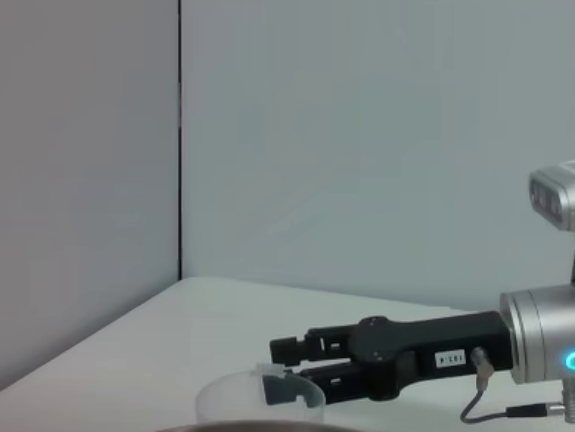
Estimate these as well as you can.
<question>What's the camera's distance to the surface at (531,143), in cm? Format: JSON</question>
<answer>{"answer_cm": 83.5}</answer>
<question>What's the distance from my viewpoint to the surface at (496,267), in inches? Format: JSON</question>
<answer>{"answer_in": 34.2}</answer>
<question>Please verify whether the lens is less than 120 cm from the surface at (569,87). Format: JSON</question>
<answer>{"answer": true}</answer>
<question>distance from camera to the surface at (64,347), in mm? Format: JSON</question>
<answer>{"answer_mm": 763}</answer>
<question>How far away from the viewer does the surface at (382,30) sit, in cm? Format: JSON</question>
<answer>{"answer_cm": 84.9}</answer>
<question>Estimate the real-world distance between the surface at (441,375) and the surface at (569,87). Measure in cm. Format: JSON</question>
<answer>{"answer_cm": 39.7}</answer>
